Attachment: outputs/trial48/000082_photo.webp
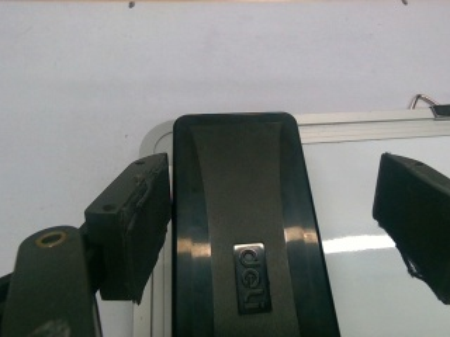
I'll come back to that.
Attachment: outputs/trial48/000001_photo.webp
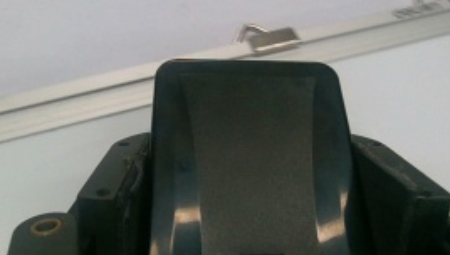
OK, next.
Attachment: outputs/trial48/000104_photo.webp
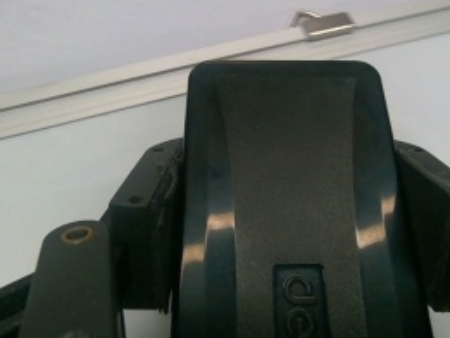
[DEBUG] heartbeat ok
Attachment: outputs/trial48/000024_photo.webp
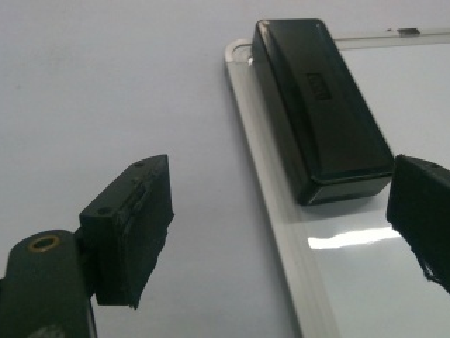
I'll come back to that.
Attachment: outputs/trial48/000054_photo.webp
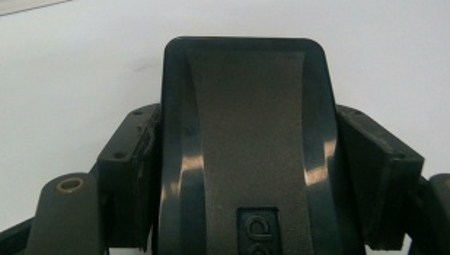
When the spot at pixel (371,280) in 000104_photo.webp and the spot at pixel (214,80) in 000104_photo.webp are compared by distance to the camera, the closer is the spot at pixel (371,280) in 000104_photo.webp.
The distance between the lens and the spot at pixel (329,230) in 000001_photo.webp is 7.3 centimeters.
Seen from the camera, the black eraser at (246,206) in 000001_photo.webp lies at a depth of 7.4 centimeters.
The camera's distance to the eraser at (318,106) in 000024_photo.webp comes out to 16.5 centimeters.
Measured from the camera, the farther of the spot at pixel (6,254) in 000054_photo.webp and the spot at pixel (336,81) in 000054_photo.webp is the spot at pixel (336,81) in 000054_photo.webp.
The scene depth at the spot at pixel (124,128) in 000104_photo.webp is 12.4 centimeters.
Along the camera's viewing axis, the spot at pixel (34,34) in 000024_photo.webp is 24.3 centimeters out.
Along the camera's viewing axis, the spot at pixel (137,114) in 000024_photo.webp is 20.6 centimeters out.
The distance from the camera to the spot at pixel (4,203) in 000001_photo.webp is 10.5 centimeters.
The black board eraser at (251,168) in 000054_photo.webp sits 7.5 centimeters from the camera.
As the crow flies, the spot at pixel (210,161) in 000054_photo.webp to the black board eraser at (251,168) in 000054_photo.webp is 1.0 centimeters.
